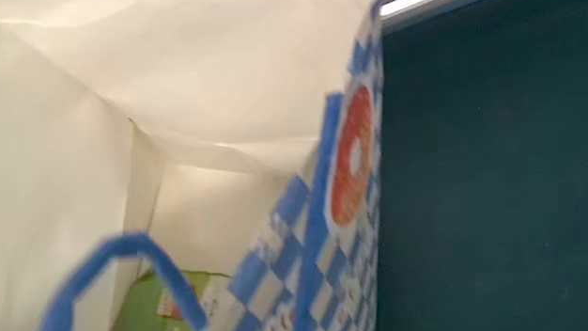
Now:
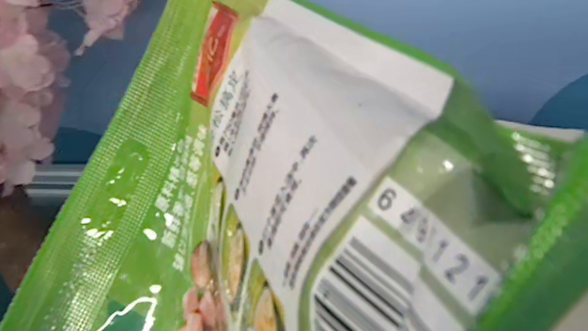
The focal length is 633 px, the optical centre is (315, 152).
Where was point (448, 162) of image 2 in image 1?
moved
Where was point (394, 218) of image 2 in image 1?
moved
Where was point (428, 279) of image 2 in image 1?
moved
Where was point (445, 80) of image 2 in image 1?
moved
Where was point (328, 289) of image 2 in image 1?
moved
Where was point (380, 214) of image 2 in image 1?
moved
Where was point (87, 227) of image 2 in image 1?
moved
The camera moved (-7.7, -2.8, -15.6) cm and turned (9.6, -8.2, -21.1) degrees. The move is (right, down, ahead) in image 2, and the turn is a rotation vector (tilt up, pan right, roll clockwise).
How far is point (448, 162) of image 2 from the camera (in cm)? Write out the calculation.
Match in image 1: it moved, so can't triangulate
Depth ~ 9.0 cm
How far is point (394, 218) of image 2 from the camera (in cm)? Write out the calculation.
Match in image 1: it moved, so can't triangulate
Depth ~ 9.1 cm
